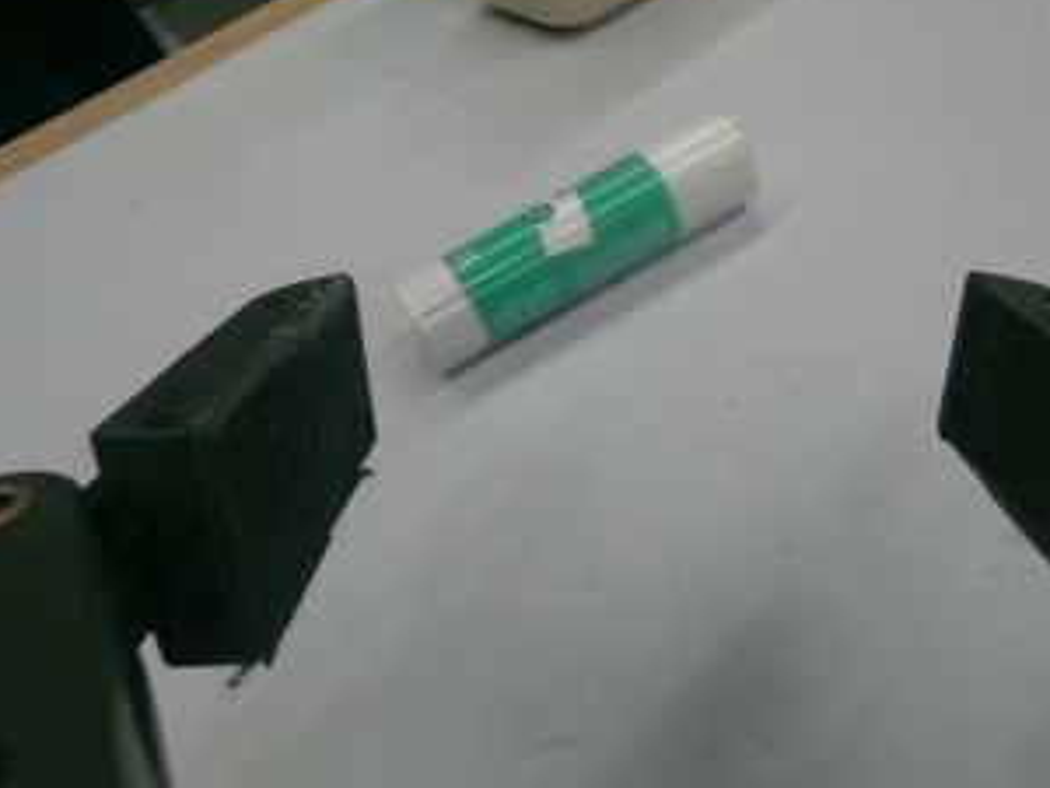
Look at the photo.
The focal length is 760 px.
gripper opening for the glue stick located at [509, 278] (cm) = 2.2
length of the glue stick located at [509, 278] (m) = 0.095
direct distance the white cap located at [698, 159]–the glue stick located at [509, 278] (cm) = 5.7
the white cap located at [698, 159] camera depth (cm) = 19.2
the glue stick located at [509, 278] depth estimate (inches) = 7.1
